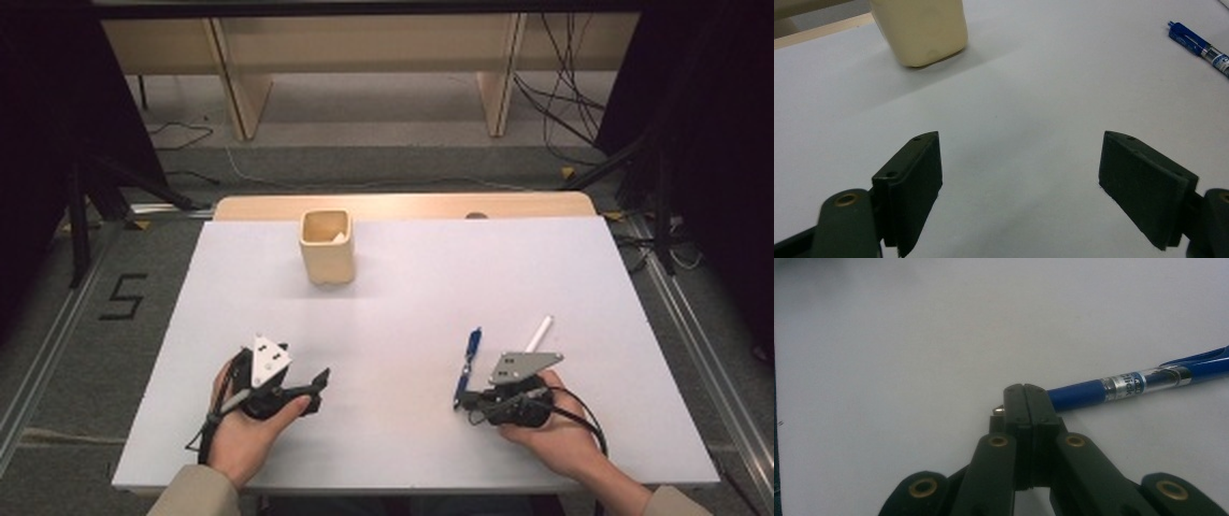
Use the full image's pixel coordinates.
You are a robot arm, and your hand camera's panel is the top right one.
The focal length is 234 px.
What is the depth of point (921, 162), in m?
0.079
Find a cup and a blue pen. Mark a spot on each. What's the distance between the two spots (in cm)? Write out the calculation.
Cup: at (919, 29), depth ≈ 21.9 cm
Blue pen: at (1201, 48), depth ≈ 23.1 cm
Offset across the image ≈ 27.8 cm
Depth offset = 23.1 - 21.9 = 1.2 cm
Distance = sqrt(offset across the image^2 + depth offset^2) = sqrt(27.8^2 + 1.2^2) = 27.8 cm
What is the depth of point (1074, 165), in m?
0.167
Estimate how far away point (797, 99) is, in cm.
23.6
